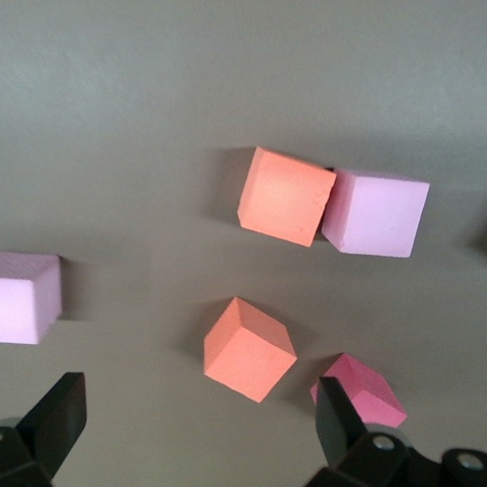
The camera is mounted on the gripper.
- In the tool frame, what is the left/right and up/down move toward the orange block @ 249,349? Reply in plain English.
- To center the orange block @ 249,349 on the tool axis, the gripper moves 30 millimetres right and 45 millimetres down.
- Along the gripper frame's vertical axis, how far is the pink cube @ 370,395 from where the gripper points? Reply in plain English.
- The up/down move of the end effector in its own frame that lines it up with the pink cube @ 370,395 is 96 millimetres down.
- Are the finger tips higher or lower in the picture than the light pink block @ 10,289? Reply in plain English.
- In the picture, the finger tips appear lower than the light pink block @ 10,289.
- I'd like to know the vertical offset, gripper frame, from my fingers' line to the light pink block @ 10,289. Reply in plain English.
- Measured in the wrist cam image, the light pink block @ 10,289's vertical distance from the end effector's aim line is 13 millimetres up.
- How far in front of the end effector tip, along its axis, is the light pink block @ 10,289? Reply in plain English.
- Counting only the direction the gripper points, the light pink block @ 10,289 is ahead of the jaw tips by 162 millimetres.
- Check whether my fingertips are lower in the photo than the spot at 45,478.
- No.
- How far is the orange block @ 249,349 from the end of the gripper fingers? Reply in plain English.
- Measured from the fingertips, the orange block @ 249,349 is 192 millimetres away.
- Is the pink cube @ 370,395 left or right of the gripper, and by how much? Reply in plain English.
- The sideways correction needed to align the end effector with the pink cube @ 370,395 is 147 millimetres right.
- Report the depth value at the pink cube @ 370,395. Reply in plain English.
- From the lens, the pink cube @ 370,395 is about 372 millimetres away.
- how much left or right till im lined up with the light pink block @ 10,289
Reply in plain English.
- To be in line with the light pink block @ 10,289, the fingertips should slide 169 millimetres left.
